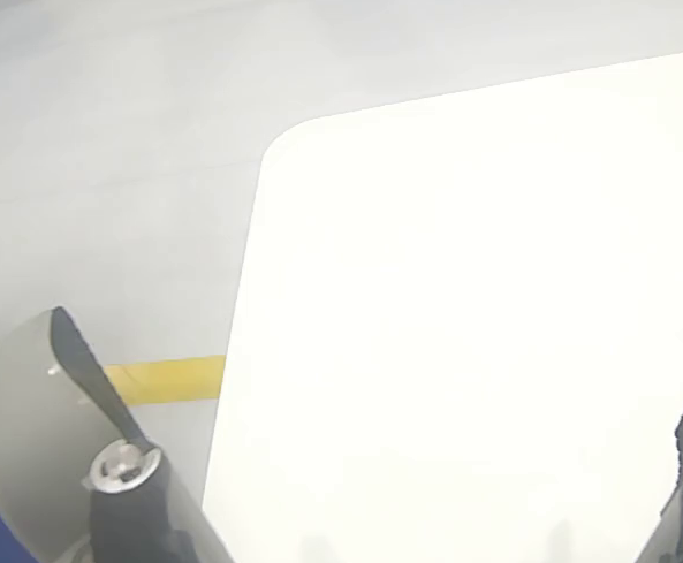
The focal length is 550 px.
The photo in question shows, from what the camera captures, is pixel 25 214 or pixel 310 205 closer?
pixel 310 205

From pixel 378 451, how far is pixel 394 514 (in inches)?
1.51

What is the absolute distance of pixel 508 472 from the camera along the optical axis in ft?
0.940

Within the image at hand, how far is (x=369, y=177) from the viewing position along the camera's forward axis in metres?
0.467

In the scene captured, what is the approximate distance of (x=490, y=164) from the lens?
43.5cm

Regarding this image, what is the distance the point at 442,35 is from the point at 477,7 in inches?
7.18

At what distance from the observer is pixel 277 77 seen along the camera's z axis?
6.208ft

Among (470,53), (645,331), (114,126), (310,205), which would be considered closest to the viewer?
(645,331)

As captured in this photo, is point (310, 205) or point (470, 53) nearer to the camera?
point (310, 205)

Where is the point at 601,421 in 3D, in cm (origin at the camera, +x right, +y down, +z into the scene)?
(14.5, 7.8, 28.7)

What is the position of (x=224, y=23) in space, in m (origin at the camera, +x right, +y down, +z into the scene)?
(-0.440, -0.976, 2.229)

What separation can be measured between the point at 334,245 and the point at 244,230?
3.621 feet

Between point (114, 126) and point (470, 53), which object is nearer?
point (470, 53)

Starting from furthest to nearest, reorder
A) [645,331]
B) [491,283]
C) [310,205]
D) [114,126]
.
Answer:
[114,126], [310,205], [491,283], [645,331]

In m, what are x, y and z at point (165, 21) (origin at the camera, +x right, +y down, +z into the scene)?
(-0.695, -1.034, 2.368)

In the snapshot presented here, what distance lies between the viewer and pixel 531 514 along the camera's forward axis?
0.269 metres

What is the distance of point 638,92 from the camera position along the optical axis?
1.435 feet

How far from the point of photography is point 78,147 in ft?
6.465

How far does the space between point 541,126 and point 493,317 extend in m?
0.191

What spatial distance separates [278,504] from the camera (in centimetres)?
31.9

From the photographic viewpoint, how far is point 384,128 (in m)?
0.501

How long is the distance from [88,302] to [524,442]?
143.5 cm

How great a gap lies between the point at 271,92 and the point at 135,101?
0.522 metres
